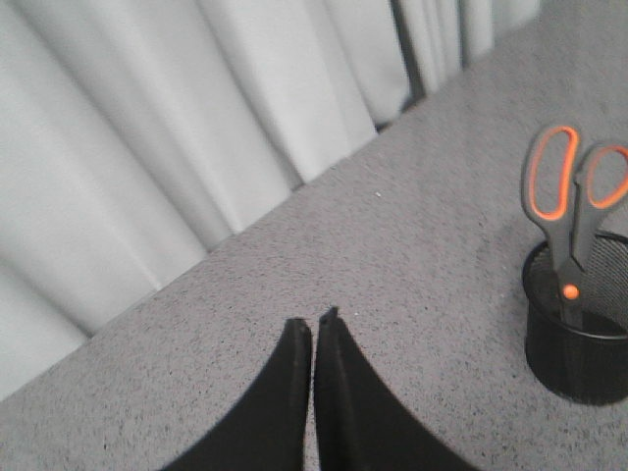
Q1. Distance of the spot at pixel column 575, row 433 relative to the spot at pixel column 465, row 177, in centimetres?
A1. 29.3

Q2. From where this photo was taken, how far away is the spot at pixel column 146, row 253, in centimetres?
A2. 51.3

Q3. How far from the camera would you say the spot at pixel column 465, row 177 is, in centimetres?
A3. 56.1

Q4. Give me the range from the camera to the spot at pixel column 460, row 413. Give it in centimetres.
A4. 37.4

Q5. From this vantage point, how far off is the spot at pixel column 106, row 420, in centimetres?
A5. 44.7

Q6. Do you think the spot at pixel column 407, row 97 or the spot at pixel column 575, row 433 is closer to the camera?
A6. spot at pixel column 575, row 433

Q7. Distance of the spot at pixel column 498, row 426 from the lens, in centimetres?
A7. 36.1

